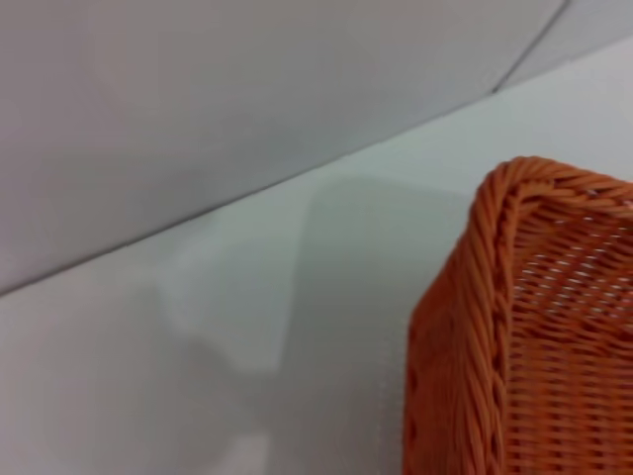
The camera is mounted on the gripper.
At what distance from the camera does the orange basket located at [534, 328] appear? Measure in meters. 0.323
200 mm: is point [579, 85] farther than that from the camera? yes
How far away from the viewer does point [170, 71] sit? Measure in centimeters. 21.0
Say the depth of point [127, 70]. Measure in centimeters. 20.0
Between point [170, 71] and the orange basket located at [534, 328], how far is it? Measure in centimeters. 22.8
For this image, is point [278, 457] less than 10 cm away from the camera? no
